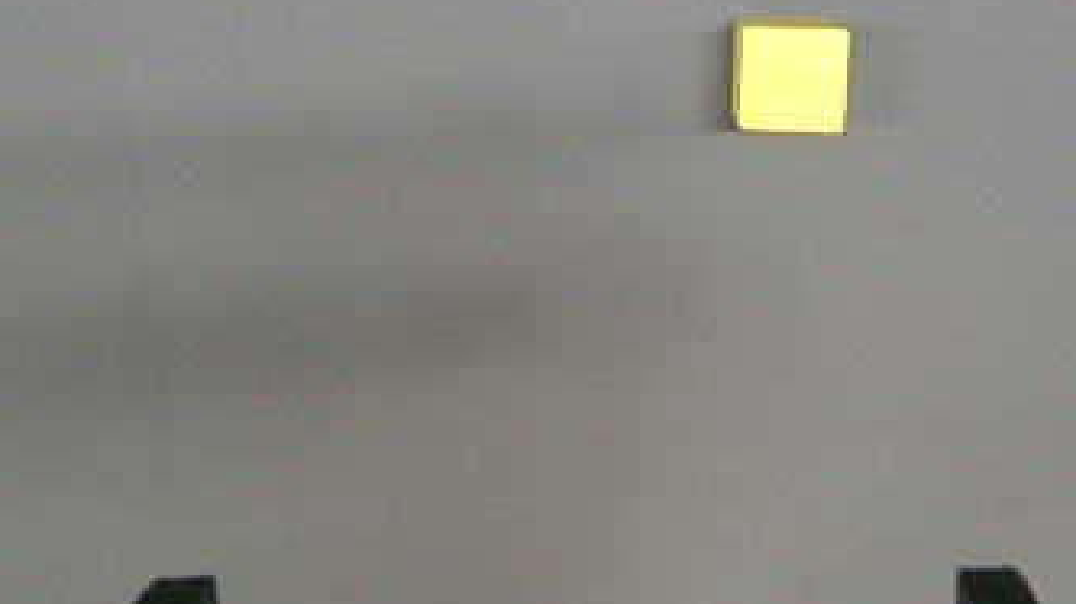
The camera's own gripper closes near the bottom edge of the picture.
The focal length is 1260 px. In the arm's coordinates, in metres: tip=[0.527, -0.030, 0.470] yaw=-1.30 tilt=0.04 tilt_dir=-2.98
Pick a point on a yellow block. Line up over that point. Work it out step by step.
Yellow block: pixel (790, 79)
Spot straight below the gripper: (647, 111)
Offset right in the image: about 0.067 m
Offset up in the image: about 0.022 m
Image right, in the arm's axes = (cos(yaw), sin(yaw)) = (cos(-1.30), sin(-1.30)) = (0.267, -0.964)
Image up, in the arm's axes = (-sin(yaw), cos(yaw)) = (0.964, 0.267)
Move = offset right * image right + offset up * image up = 0.067 * (0.267, -0.964) + 0.022 * (0.964, 0.267) = (0.039, -0.059) m
Goal = tip + move = (0.527, -0.030) + (0.039, -0.059) = (0.566, -0.089) m
Length of the move = sqrt(0.039^2 + (-0.059)^2) = 0.071 m
Already lined up (within 0.02 m)? 0.071 >= 0.02, so no
